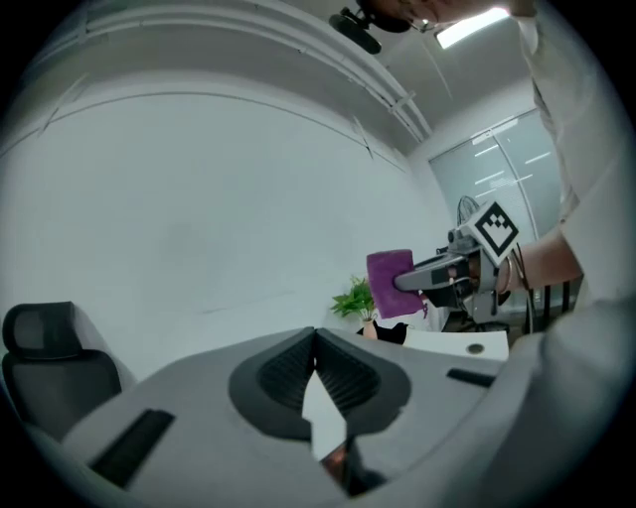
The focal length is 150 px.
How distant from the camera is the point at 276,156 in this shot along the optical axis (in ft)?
2.129

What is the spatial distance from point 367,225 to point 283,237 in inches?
21.86

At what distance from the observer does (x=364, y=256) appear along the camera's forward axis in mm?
808

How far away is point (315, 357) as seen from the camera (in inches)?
3.92

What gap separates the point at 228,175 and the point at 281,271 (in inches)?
17.21

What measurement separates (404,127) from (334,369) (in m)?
3.269

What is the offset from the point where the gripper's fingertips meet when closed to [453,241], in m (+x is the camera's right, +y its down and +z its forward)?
(0.203, -0.073, 0.076)

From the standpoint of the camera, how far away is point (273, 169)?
0.621m

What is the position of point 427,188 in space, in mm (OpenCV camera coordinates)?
(1687, -1022, 1899)

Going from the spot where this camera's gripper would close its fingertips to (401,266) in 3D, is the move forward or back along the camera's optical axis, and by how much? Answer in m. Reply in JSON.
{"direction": "forward", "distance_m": 0.088}

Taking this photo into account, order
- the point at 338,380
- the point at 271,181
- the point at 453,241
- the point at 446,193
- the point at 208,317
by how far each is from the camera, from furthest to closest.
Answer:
the point at 446,193, the point at 271,181, the point at 208,317, the point at 453,241, the point at 338,380

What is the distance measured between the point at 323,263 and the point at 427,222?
189.3cm

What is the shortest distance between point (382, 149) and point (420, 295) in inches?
78.01

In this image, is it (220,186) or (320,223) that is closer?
(220,186)

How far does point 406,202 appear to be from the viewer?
1432mm

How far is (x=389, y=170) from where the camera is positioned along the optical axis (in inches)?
55.36

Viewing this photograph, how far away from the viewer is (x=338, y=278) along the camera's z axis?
67.4 centimetres

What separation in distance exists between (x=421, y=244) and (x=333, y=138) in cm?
132.6

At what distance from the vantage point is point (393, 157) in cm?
165.9

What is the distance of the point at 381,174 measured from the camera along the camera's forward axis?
4.081 ft

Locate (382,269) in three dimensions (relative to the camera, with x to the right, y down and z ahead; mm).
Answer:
(90, 22, 202)

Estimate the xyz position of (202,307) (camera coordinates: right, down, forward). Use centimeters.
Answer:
(-34.6, 15.9, 36.9)

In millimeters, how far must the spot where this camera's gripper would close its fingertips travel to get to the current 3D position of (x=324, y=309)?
518

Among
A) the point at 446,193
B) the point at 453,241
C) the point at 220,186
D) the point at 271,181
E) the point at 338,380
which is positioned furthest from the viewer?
the point at 446,193

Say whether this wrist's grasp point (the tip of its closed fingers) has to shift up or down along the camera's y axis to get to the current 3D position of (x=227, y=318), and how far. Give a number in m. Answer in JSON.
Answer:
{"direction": "down", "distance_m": 0.148}

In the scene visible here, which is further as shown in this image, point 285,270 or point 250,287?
point 285,270

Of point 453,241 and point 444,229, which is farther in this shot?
point 444,229
